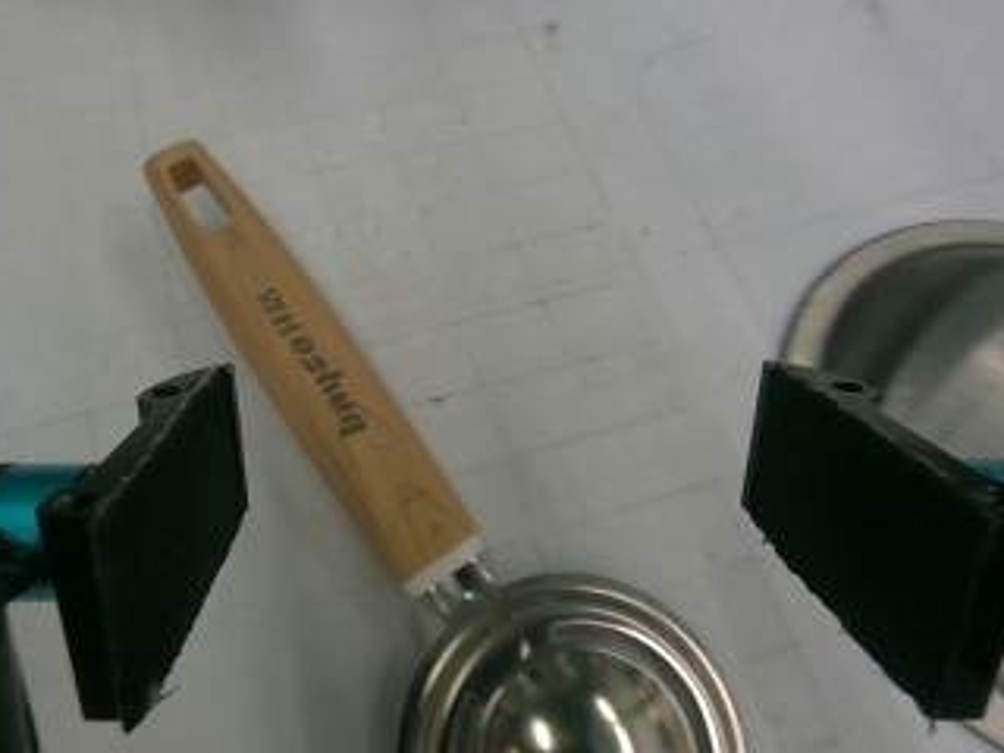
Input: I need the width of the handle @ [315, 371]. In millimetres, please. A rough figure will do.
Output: 20 millimetres wide.
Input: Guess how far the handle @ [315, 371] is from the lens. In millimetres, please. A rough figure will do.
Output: The handle @ [315, 371] sits about 146 millimetres away.
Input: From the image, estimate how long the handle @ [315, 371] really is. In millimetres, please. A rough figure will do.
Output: Around 118 millimetres, longest side.
